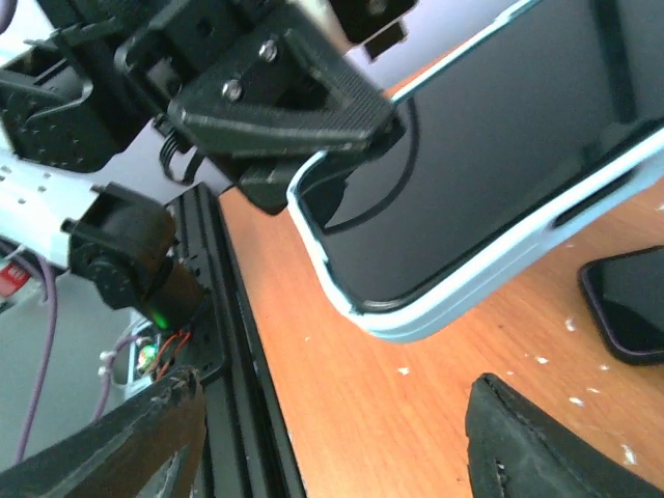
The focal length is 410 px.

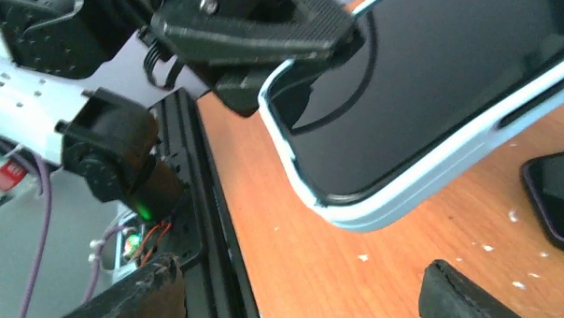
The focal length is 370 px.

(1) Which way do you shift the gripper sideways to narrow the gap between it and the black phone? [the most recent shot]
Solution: right
